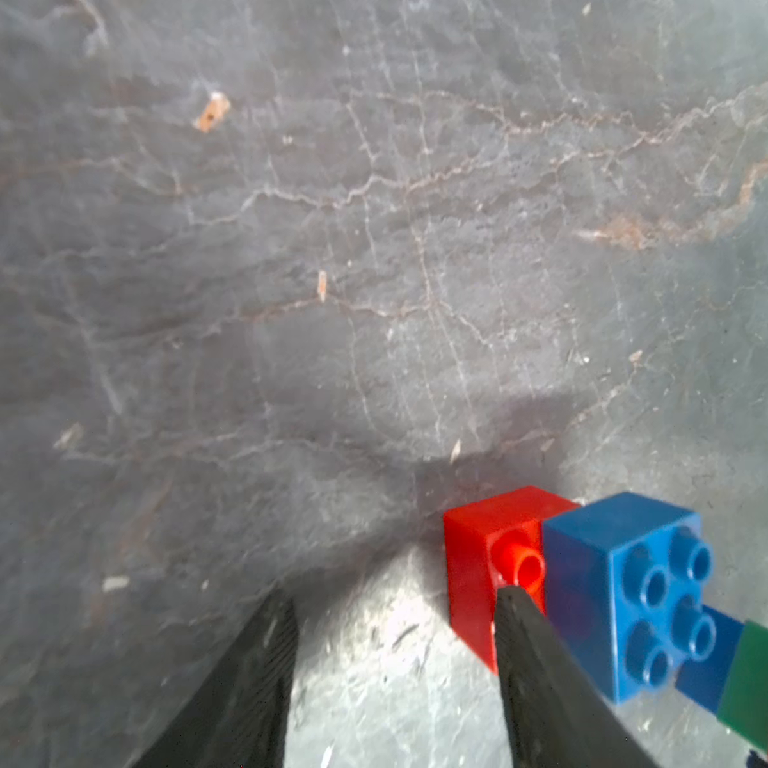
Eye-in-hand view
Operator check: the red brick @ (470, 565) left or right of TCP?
right
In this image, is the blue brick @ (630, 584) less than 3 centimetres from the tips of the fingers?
no
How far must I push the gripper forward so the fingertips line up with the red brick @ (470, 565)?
1.3 centimetres
